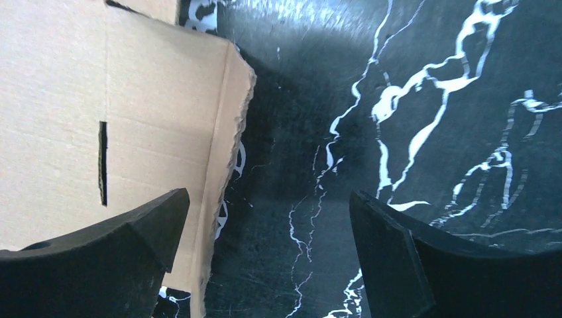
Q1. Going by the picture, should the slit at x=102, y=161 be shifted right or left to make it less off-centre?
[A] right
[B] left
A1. A

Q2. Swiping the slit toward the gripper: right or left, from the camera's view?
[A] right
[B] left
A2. A

